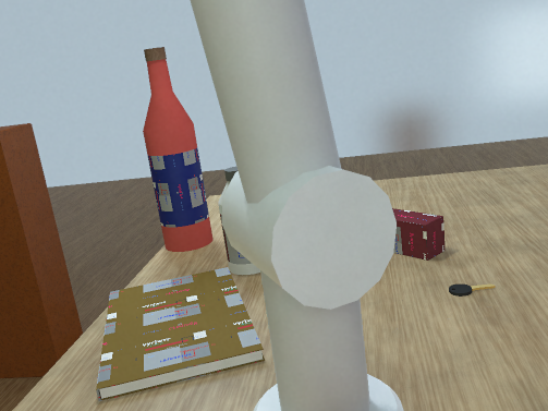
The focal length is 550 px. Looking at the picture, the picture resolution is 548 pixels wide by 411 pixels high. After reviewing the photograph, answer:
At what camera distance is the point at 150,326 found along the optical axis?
57.9cm

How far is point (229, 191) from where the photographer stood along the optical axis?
0.36 meters

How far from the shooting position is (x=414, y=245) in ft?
2.26

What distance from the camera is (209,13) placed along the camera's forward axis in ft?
0.92

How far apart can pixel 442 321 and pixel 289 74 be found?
34.6 cm

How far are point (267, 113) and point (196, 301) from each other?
380mm

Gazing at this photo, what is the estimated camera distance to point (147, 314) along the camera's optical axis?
1.994ft

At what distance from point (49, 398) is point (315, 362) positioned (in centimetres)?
29.1

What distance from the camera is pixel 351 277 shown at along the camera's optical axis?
31.1cm

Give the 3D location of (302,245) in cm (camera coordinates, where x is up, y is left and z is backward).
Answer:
(-2.2, -1.5, -29.4)

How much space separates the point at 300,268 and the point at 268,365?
0.23 metres

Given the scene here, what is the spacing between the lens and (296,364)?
0.34 meters

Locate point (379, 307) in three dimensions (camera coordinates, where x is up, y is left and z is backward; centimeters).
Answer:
(-10.8, -11.2, -57.8)

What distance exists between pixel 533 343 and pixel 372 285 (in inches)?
9.63

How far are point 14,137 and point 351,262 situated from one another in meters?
1.71

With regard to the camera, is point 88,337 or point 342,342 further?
point 88,337

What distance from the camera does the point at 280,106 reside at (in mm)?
288

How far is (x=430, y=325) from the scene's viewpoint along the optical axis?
1.740 ft

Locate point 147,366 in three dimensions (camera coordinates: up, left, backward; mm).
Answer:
(-147, 116, -502)
